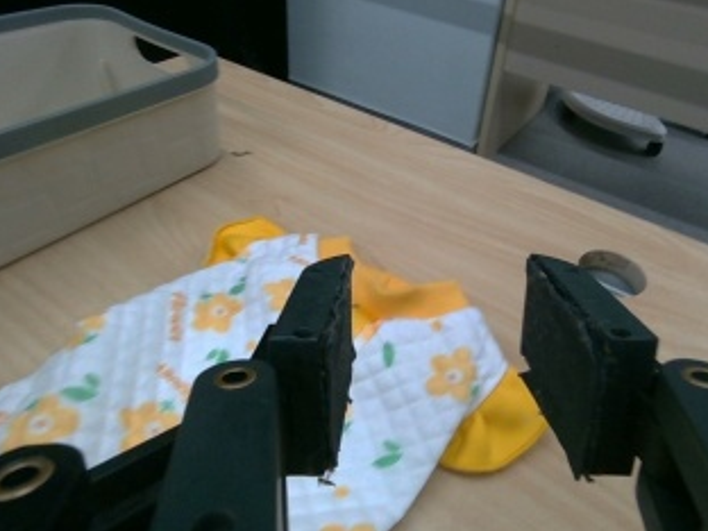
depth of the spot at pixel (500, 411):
246 mm
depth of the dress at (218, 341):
278 mm
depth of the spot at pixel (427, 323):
273 mm
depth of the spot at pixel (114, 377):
245 mm
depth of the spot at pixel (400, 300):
287 mm
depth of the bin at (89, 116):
323 mm
